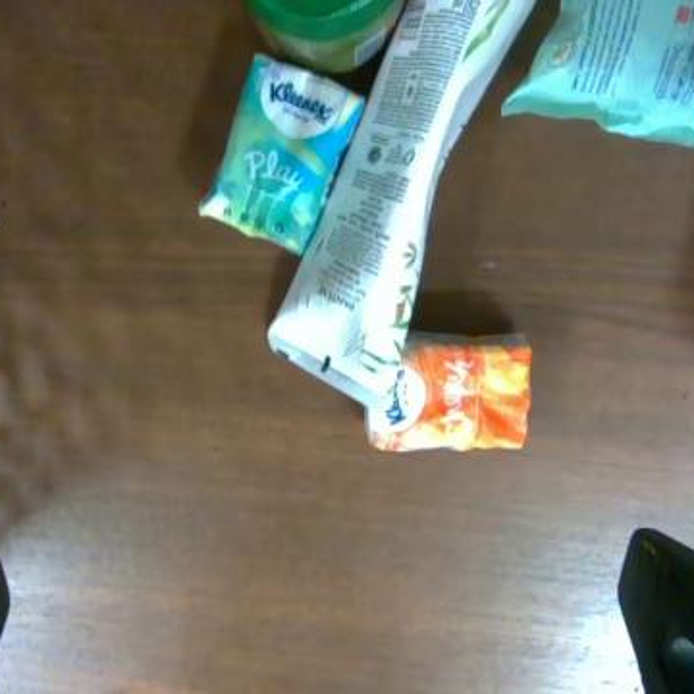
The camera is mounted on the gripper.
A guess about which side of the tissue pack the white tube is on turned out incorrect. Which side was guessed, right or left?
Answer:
left
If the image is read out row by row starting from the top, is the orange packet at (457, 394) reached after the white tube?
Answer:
yes
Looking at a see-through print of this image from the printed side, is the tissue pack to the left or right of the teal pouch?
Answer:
left
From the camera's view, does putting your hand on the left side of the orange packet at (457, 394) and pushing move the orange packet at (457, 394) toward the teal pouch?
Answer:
yes
